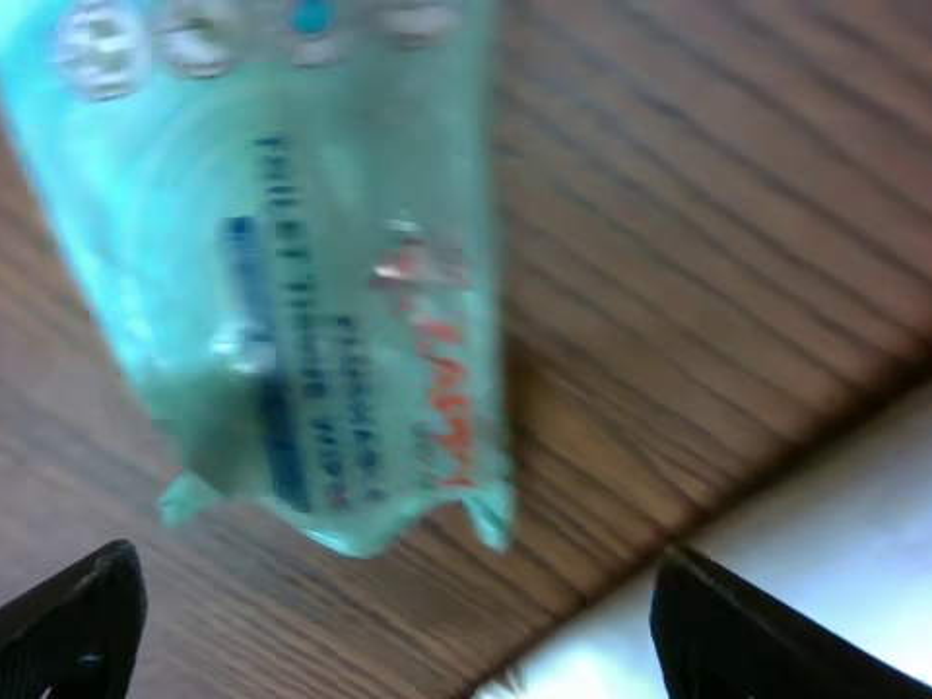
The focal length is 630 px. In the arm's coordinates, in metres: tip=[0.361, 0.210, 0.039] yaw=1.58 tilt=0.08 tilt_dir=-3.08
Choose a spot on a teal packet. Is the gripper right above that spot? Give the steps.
Teal packet: pixel (251, 134)
Going straight down, the gripper lands at: (396, 433)
Offset right in the image ≈ -0.021 m
Offset up in the image ≈ 0.063 m
Image right, in the arm's axes = (cos(yaw), sin(yaw)) = (cos(1.58), sin(1.58)) = (-0.009, 1.000)
Image up, in the arm's axes = (-sin(yaw), cos(yaw)) = (-1.000, -0.009)
Move = offset right × image right + offset up × image up = -0.021 × (-0.009, 1.000) + 0.063 × (-1.000, -0.009) = (-0.063, -0.022) m
Target = tip + move = (0.361, 0.210) + (-0.063, -0.022) = (0.298, 0.188) m
Length of the move = √((-0.063)² + (-0.022)²) = 0.067 m
Lined up (within 0.02 m)? 0.067 ≥ 0.02, so no
